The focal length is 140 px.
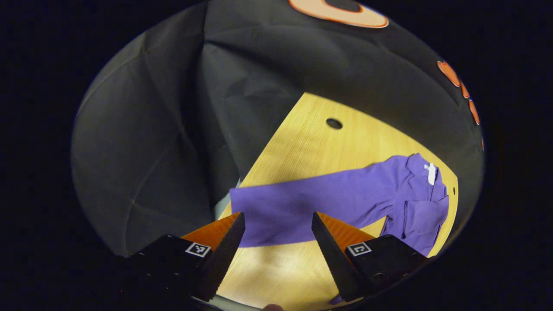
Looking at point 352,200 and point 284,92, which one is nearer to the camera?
point 352,200

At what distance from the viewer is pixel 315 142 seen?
0.367 meters

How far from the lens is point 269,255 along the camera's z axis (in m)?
0.207

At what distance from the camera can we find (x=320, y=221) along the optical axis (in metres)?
0.123

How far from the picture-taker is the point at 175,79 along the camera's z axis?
12.40 inches

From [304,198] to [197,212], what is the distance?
607 mm

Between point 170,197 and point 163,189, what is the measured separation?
59mm

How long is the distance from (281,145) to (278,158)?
4.5 centimetres

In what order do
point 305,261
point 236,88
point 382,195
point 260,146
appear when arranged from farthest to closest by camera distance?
point 260,146, point 236,88, point 382,195, point 305,261

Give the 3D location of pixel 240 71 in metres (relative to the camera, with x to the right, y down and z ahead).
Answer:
(-0.141, -0.394, 0.434)

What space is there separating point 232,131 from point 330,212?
59.3 centimetres

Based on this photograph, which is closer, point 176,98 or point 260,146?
point 176,98

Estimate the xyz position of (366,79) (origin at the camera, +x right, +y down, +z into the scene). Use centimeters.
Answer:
(28.5, -28.7, 29.5)

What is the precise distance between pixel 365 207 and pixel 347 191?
0.070 meters

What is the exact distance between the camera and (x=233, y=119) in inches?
24.01

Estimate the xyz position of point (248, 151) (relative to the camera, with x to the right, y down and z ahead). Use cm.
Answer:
(-15.1, -4.9, 75.2)

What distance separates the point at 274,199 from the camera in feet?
0.895

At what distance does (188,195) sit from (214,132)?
0.378m

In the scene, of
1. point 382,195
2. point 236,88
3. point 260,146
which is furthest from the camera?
point 260,146

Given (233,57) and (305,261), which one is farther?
(233,57)

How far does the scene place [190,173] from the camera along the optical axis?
1.825ft

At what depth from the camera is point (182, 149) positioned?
49.2 cm

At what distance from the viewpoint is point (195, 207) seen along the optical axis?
0.581m
